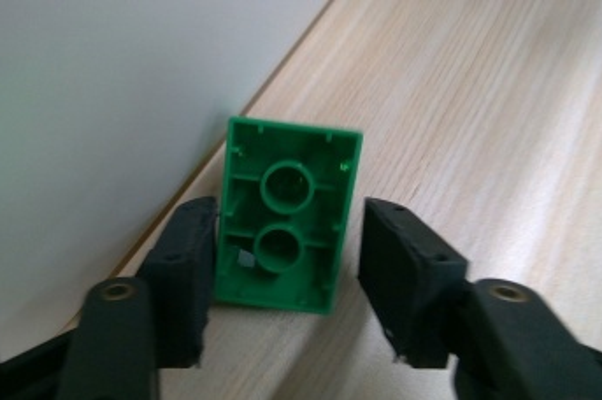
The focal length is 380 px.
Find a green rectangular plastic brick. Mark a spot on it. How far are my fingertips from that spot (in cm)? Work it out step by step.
Where the fingertips would meet: at (290, 236), depth ≈ 11.4 cm
Green rectangular plastic brick: at (290, 162), depth ≈ 8.8 cm
Forward = object depth - fingertip depth = 8.8 - 11.4 = -2.6 cm
Right of the fingertips ≈ -0.2 cm
Down from the fingertips ≈ -1.9 cm
Total distance = √(forward² + right² + down²) = √((-2.6)² + (-0.2)² + (-1.9)²) = 3.2 cm
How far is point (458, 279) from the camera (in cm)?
6.9
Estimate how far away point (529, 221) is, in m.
0.118
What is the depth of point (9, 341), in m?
0.105
